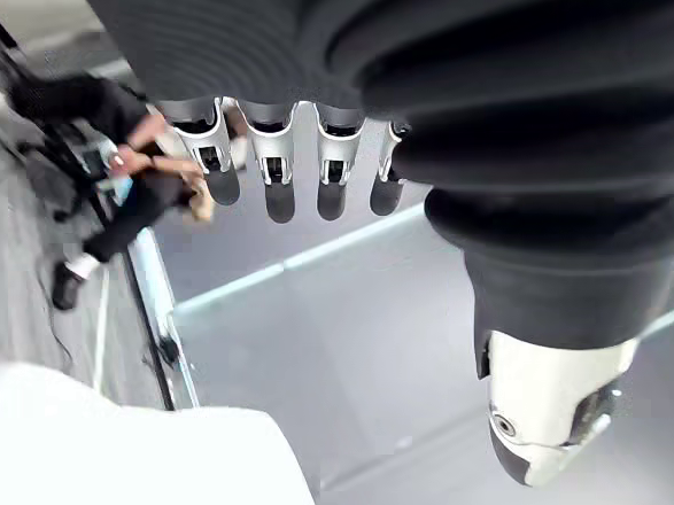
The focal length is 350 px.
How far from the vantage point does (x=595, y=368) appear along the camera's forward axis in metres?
0.114

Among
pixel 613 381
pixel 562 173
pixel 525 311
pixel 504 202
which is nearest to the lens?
pixel 562 173

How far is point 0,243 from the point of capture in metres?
1.076

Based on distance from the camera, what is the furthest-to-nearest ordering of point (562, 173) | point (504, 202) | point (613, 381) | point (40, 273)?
point (40, 273) > point (613, 381) > point (504, 202) > point (562, 173)

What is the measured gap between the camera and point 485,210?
0.087 meters

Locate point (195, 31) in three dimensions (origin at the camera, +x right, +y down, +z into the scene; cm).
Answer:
(-5.0, -7.8, 12.8)

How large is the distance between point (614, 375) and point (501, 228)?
0.087 metres

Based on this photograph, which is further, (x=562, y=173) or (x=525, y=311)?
(x=525, y=311)

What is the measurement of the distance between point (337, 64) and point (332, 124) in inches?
3.77

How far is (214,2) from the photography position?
0.377ft

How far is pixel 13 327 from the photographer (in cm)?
100.1

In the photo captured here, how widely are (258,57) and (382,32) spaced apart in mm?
36

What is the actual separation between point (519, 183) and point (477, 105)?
0.056 ft

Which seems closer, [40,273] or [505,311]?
[505,311]

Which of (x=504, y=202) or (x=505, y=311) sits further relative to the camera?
(x=505, y=311)

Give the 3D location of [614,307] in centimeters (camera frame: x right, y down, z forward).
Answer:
(7.7, 1.5, 9.4)

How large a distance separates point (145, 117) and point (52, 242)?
0.638 meters

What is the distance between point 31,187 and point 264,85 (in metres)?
1.710

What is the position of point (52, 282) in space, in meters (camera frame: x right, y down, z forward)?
(-0.998, 0.108, 1.252)

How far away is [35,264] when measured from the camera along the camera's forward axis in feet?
3.958

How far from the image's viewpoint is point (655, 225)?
2.73 inches

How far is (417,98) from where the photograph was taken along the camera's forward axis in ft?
0.217

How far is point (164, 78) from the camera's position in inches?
3.51
